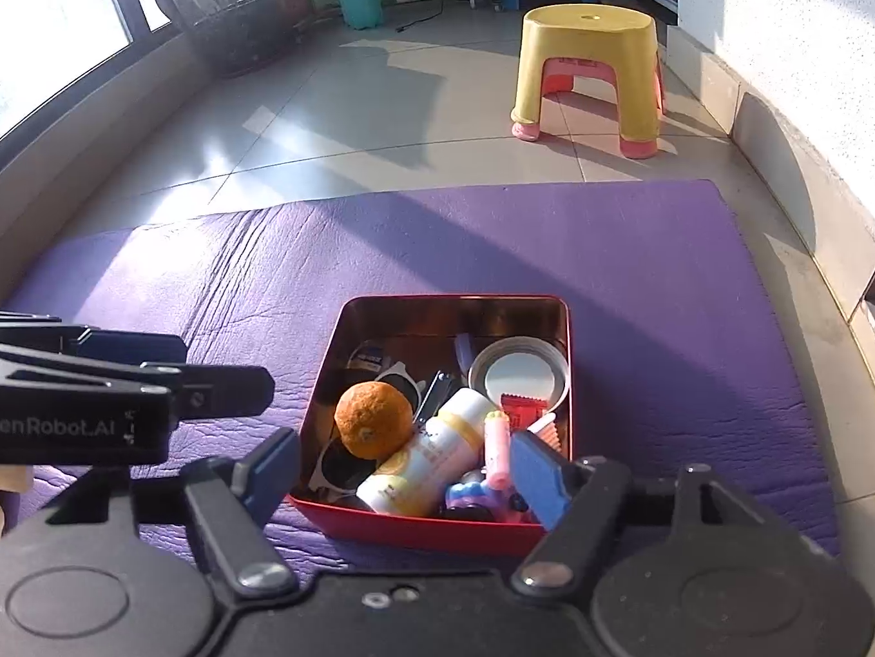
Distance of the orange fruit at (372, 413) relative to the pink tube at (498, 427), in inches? 3.2 in
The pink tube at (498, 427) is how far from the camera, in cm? 29.8 cm
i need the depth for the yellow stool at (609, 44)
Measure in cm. 52.3 cm
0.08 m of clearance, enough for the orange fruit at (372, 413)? yes
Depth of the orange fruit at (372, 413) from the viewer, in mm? 307 mm
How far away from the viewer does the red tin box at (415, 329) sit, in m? 0.419 m
